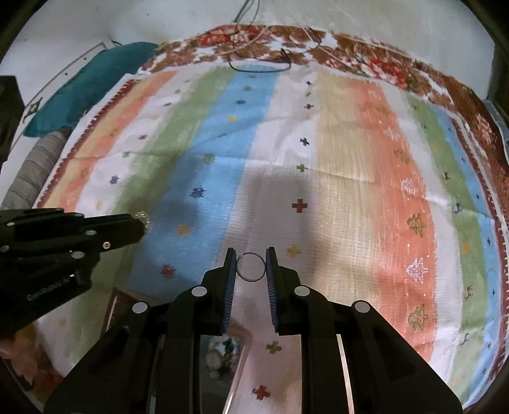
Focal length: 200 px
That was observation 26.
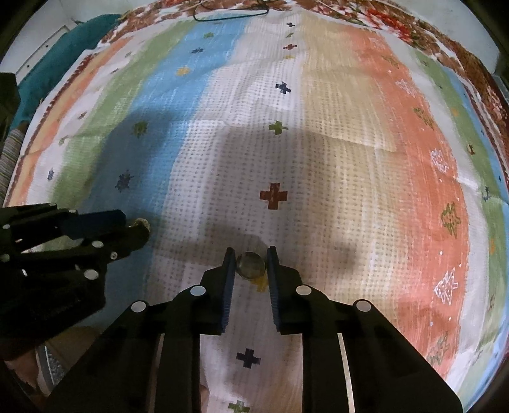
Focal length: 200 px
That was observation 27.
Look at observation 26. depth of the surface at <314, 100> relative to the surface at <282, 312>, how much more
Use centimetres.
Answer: 28.2
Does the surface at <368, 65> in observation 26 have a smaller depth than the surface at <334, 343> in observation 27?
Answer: no
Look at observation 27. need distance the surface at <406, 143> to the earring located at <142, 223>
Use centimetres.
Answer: 25.4
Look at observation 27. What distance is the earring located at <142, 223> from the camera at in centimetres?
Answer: 13.6
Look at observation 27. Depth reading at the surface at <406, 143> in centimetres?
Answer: 14.5
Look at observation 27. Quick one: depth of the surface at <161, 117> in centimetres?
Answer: 17.0
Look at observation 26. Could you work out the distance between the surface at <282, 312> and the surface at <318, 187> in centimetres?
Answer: 20.8
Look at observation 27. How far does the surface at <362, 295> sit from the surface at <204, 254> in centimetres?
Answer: 11.4
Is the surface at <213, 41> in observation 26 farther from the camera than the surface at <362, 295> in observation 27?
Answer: yes
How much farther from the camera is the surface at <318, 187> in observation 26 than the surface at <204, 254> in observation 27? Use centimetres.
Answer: 12.4
